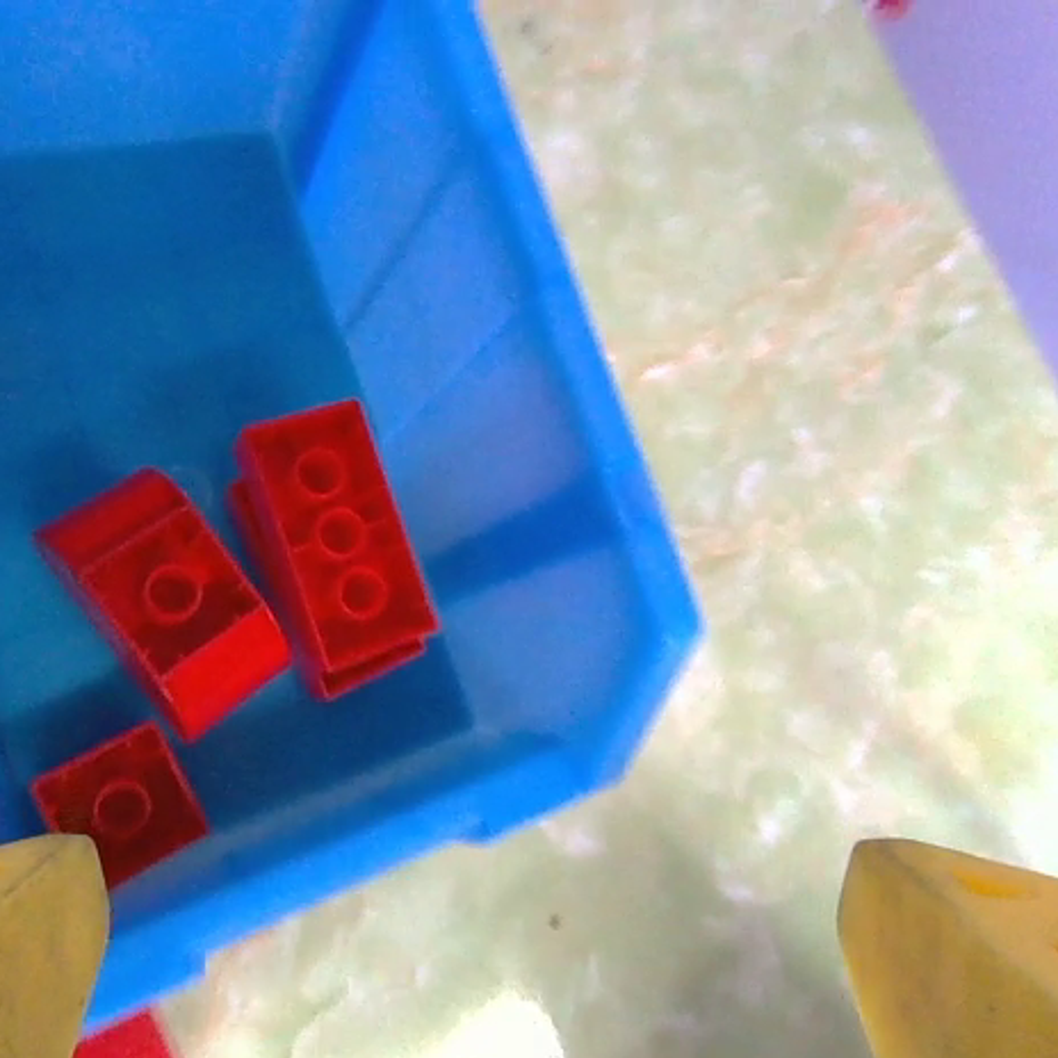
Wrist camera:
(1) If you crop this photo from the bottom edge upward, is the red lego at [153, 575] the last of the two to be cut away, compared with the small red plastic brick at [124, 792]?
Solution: yes
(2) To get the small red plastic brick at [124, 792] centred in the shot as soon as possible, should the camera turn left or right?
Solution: left
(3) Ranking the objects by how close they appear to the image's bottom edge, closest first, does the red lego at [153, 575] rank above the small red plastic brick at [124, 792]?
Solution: no
